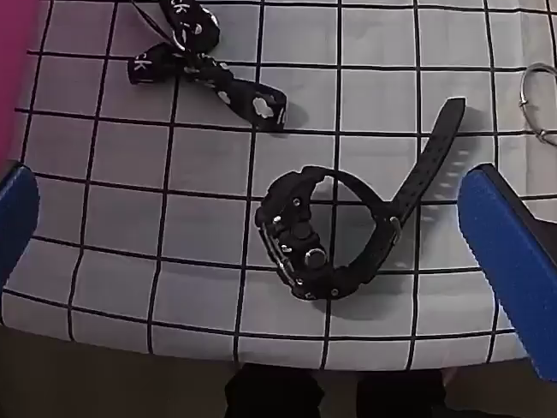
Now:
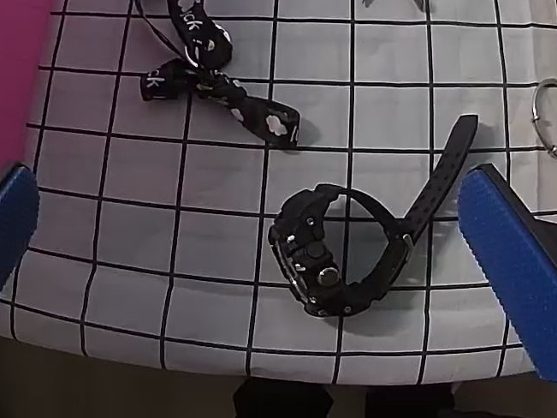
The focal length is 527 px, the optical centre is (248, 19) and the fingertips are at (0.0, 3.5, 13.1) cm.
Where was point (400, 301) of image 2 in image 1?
[389, 286]
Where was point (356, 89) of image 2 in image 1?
[343, 72]
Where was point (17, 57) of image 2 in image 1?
[6, 43]
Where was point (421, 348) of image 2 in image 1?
[410, 332]
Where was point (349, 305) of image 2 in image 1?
[336, 288]
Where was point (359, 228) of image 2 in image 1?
[347, 211]
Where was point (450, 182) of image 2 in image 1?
[437, 165]
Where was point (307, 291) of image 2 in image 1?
[294, 273]
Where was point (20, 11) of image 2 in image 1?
out of view
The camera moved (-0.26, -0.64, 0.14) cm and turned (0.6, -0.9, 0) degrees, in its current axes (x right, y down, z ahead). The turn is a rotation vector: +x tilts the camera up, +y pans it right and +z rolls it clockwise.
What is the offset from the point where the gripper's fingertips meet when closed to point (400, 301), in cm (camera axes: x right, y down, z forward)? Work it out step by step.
In image 1: (389, 286)
Lens distortion: too large to triangulate
Depth ≈ 24.9 cm
Right of the camera ≈ 8.3 cm
Down from the camera ≈ 15.4 cm
Offset = (right, down, depth) - fingertips = (8.3, 15.4, 24.9) - (0.0, 3.5, 13.1) = (8.3, 11.9, 11.8) cm
Between the fingers? no
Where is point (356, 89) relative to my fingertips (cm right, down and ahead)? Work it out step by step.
In image 1: (343, 72)
Lens distortion: too large to triangulate
Depth ≈ 30.3 cm
Right of the camera = (x - centre x) × depth / focal length = (356 - 248) × 30.3 / 527 = 6.2 cm
Down from the camera = (y - centre y) × depth / focal length = (89 - 19) × 30.3 / 527 = 4.0 cm
Offset = (right, down, depth) - fingertips = (6.2, 4.0, 30.3) - (0.0, 3.5, 13.1) = (6.2, 0.5, 17.2) cm
Between the fingers? no
